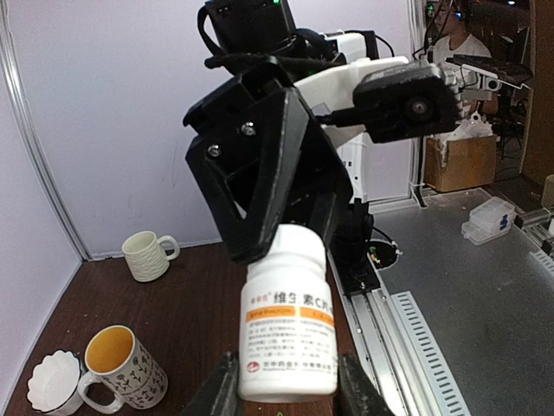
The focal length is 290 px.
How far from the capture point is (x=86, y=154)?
64.4cm

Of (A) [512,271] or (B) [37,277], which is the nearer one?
(A) [512,271]

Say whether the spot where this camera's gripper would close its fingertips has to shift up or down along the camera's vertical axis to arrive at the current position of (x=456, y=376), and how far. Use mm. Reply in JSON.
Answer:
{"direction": "down", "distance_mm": 181}

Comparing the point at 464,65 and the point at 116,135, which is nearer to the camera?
the point at 464,65

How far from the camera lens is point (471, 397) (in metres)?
0.30

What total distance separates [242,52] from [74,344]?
0.64 meters

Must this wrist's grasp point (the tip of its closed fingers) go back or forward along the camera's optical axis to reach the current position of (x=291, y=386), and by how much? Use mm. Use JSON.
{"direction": "back", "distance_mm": 24}

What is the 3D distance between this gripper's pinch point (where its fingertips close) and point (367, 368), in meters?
0.36

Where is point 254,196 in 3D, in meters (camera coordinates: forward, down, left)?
(0.110, -0.008, 0.012)

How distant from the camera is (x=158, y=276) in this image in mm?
631

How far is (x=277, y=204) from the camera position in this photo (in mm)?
107

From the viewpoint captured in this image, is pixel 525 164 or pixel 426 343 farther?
pixel 525 164

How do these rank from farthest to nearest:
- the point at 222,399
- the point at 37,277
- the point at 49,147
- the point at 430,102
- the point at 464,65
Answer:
the point at 49,147, the point at 37,277, the point at 464,65, the point at 430,102, the point at 222,399

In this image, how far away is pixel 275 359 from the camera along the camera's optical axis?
2.90 inches

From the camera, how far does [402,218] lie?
2.276 feet

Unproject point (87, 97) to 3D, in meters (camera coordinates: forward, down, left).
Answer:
(0.571, -0.297, 0.492)

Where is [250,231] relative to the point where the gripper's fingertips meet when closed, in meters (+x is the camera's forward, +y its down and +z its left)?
(0.010, -0.048, 0.013)

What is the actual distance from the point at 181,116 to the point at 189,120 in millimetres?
543

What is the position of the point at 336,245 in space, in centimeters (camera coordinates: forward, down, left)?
(56.5, 5.6, -10.0)

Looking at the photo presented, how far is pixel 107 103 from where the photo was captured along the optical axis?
588mm

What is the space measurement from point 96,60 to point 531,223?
1.16 m

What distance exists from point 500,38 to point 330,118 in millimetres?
3740

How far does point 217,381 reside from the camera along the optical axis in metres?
0.07

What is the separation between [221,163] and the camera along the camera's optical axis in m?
0.14

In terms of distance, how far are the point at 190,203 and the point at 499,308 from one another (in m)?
0.74

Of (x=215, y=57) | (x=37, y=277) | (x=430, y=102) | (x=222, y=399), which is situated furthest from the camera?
(x=37, y=277)

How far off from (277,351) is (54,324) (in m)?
0.74
